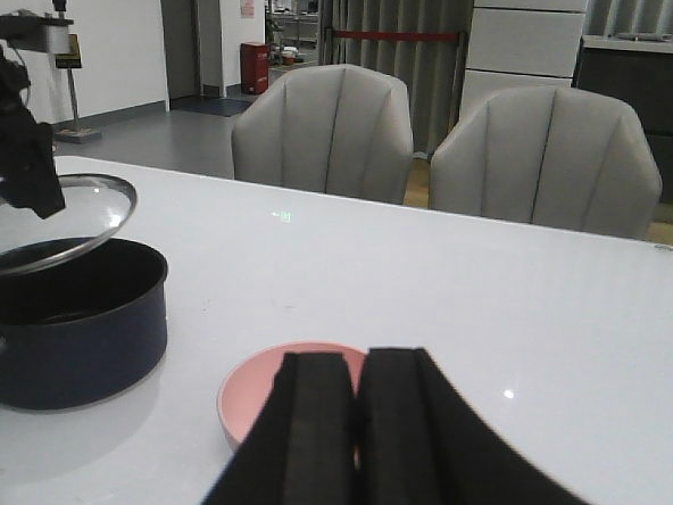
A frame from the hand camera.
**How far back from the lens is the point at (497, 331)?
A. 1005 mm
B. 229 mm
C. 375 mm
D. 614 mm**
D

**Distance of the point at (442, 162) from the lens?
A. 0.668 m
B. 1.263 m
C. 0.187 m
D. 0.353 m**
B

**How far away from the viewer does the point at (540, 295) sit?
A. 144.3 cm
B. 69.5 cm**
B

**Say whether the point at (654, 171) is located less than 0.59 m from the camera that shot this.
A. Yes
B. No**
B

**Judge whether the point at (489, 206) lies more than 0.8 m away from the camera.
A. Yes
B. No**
A

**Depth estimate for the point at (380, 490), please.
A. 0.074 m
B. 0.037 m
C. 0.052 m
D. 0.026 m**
A

